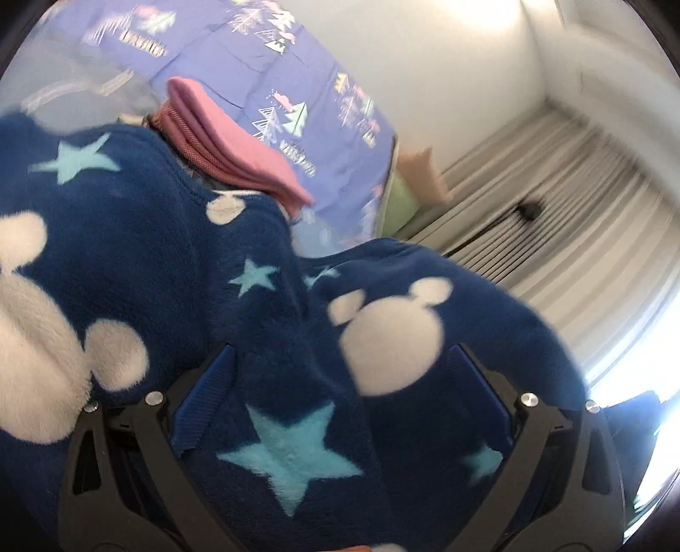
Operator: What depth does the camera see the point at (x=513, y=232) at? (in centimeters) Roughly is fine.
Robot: Approx. 117 cm.
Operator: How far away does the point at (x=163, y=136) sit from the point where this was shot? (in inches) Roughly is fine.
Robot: Approx. 6 in.
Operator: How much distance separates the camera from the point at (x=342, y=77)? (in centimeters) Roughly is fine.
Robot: Approx. 92 cm.
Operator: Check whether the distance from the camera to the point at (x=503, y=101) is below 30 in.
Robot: No.
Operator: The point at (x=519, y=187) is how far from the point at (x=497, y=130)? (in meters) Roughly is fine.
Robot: Approx. 0.53 m.
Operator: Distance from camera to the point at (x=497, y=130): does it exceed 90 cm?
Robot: Yes.
